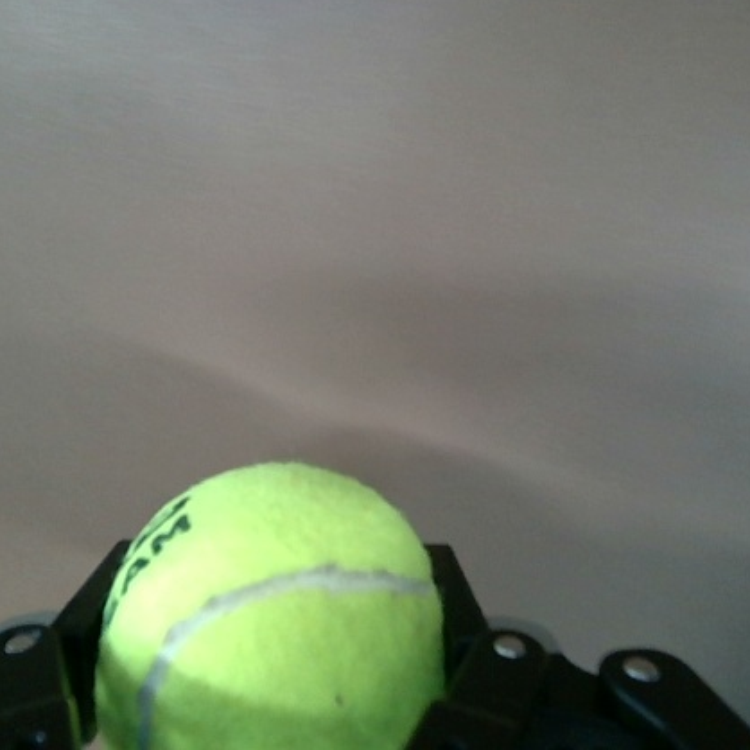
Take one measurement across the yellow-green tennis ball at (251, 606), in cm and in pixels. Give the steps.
Real span ≈ 5.9 cm
Edges: (106, 606), (440, 606)
Span in the image = 440 - 106 = 334 px
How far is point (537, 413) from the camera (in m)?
0.181
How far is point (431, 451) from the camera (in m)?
0.185
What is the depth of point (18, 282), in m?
0.185
